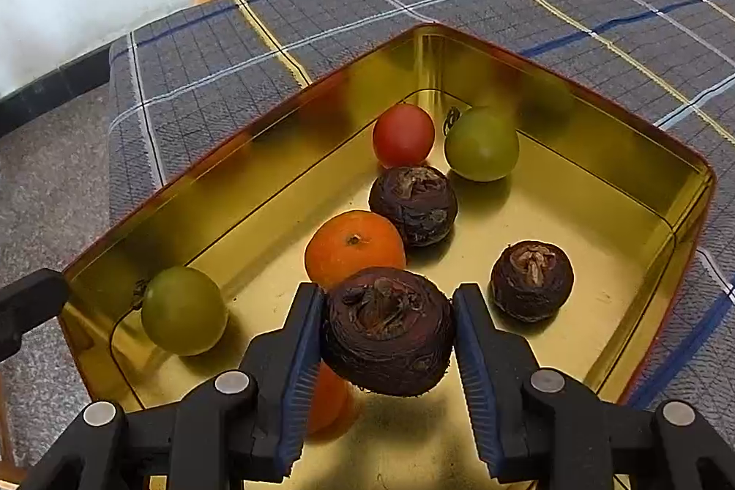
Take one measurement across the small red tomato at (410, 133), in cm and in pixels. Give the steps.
True size ≈ 3.1 cm
Opposite edges: (372, 138), (434, 131)
Size in pixels = √((434 - 372)² + (138 - 131)²) = 62 px
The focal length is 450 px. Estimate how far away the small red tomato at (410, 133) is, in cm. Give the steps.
Depth = focal length · true size / size in pixels = 450 · 3.1 / 62 = 22.5 cm
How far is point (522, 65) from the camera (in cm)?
21.5
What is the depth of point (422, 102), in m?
0.267
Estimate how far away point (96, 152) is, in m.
1.190
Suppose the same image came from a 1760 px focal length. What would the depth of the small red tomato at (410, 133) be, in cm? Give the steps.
Depth = focal length · true size / size in pixels = 1760 · 3.1 / 62 = 88.0 cm
